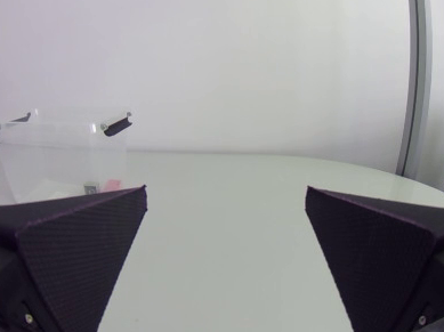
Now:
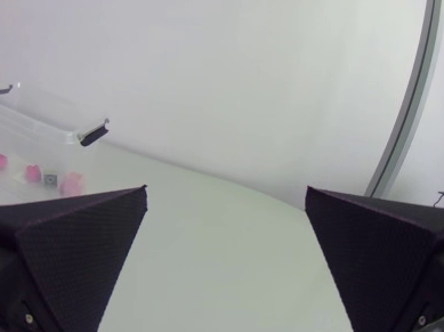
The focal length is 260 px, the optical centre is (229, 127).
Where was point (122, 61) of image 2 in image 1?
[132, 67]
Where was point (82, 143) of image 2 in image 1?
[106, 132]
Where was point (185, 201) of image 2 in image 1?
[227, 180]
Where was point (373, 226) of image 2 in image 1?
on the gripper
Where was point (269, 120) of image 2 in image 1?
[290, 83]
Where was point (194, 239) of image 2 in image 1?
[244, 209]
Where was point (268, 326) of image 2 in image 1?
hidden
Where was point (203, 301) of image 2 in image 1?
[267, 265]
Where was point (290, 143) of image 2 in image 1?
[317, 101]
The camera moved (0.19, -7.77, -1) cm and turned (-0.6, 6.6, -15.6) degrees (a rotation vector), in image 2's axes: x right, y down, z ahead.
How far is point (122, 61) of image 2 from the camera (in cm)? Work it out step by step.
Match in image 1: (132, 67)
Lens distortion: too large to triangulate
Depth by eye ≈ 72.0 cm
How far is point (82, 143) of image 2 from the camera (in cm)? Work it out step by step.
Match in image 1: (106, 132)
Lens distortion: too large to triangulate
Depth by eye ≈ 36.0 cm
